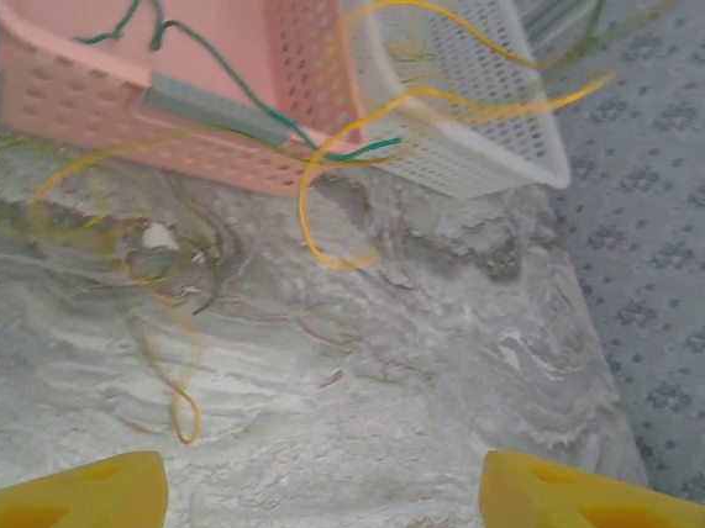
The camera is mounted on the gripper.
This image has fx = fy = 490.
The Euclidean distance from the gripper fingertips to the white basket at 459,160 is 0.379 metres.
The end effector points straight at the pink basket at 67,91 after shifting 0.122 metres left and 0.061 metres up.
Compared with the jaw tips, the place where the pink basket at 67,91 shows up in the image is higher.
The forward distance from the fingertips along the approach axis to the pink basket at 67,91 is 0.179 metres.
